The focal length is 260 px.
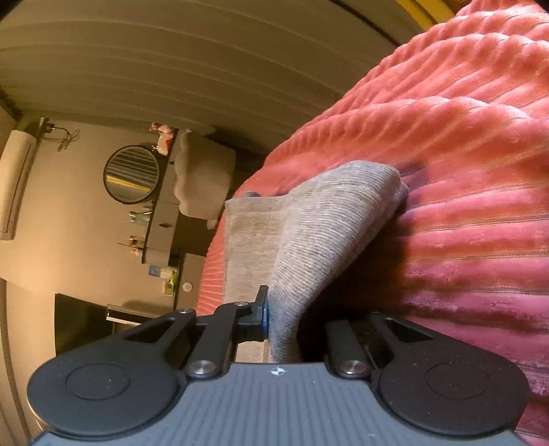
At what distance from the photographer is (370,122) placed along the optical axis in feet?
0.535

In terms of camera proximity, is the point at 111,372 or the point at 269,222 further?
the point at 269,222

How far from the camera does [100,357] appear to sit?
0.051 m

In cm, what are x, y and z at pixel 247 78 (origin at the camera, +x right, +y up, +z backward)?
(-14.8, 73.4, -103.3)

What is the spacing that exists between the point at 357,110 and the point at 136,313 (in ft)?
6.418

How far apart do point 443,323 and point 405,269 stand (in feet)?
0.112

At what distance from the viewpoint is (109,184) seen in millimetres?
1781

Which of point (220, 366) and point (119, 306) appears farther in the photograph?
point (119, 306)

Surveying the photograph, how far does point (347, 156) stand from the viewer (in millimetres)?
193

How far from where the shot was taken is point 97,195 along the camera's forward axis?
1745 millimetres

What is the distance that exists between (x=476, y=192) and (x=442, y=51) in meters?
0.115

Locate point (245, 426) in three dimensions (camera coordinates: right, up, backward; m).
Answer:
(-0.007, -0.037, -0.039)

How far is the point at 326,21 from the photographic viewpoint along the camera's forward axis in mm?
646

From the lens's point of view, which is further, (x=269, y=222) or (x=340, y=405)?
(x=269, y=222)

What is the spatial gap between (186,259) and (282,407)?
1.675 metres

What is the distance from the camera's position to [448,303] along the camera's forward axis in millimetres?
92

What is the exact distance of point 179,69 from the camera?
3.249 ft

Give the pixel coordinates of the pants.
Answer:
(308, 247)
